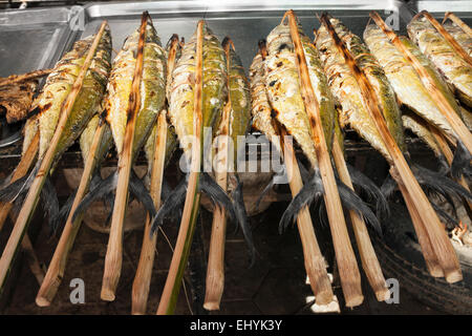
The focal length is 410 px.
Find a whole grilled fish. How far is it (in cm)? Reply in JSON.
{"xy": [297, 111], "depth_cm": 61.4}
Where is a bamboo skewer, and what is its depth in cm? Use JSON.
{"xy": [328, 181], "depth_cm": 54.0}
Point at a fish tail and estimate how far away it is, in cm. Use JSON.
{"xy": [243, 221], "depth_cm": 53.7}
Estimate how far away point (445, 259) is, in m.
0.478
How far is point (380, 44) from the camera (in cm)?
75.0
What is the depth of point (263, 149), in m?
0.629
